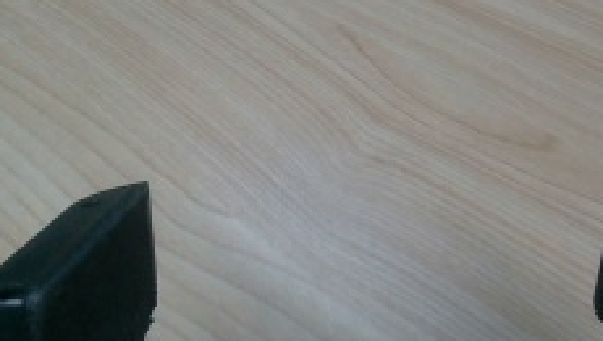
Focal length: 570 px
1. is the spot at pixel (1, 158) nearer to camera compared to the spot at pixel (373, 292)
no
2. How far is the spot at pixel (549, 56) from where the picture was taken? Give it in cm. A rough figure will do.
around 22 centimeters
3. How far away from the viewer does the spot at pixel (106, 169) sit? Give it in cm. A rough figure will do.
around 20 centimeters
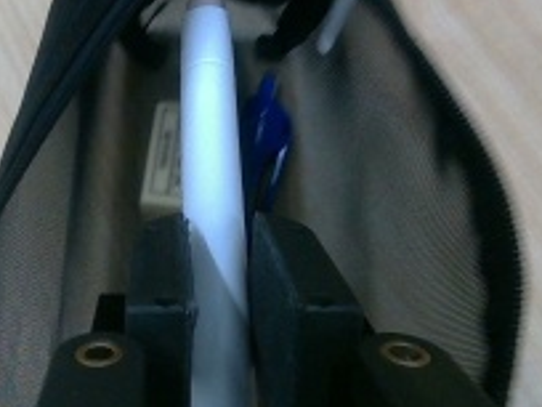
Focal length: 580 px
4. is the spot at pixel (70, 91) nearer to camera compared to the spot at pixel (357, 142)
yes
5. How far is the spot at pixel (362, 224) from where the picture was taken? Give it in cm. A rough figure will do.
around 18 centimeters
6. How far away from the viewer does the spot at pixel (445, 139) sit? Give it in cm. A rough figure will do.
around 12 centimeters
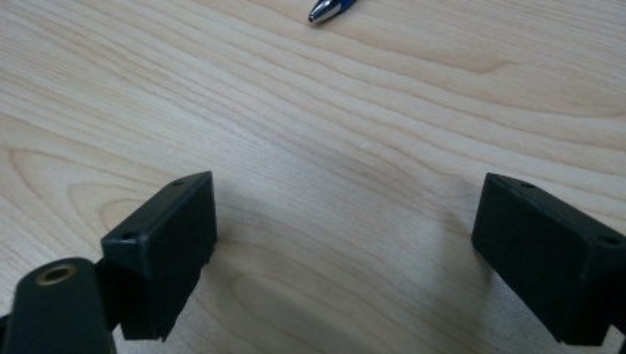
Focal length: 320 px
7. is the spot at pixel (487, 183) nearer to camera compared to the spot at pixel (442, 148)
yes
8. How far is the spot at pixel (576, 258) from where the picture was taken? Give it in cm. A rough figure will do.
around 6 centimeters
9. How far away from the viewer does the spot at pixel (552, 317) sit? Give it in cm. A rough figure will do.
around 7 centimeters
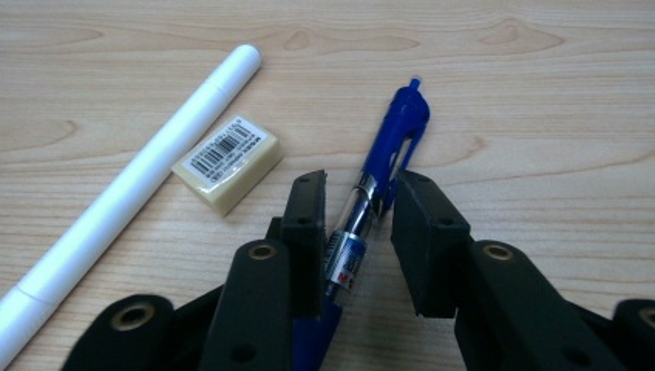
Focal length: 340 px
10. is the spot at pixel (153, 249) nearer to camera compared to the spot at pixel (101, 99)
yes
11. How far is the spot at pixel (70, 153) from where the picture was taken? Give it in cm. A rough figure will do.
around 14 centimeters
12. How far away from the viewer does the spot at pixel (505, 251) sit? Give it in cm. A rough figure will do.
around 7 centimeters
